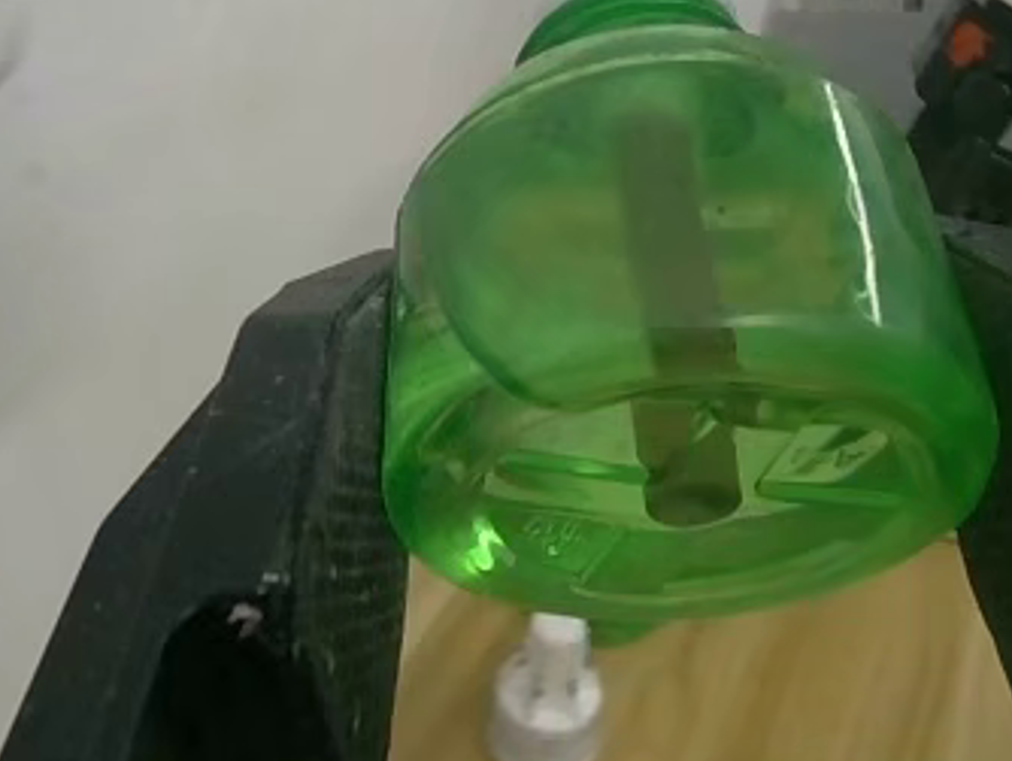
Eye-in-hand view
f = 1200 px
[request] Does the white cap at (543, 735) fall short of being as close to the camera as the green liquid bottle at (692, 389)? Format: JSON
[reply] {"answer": "yes"}
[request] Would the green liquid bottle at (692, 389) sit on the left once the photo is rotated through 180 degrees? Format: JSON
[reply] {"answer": "yes"}
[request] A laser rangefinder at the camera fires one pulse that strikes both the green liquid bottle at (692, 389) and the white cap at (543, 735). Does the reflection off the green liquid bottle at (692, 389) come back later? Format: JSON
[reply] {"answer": "no"}
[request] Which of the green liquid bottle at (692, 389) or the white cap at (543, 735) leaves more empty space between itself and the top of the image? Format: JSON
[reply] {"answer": "the white cap"}
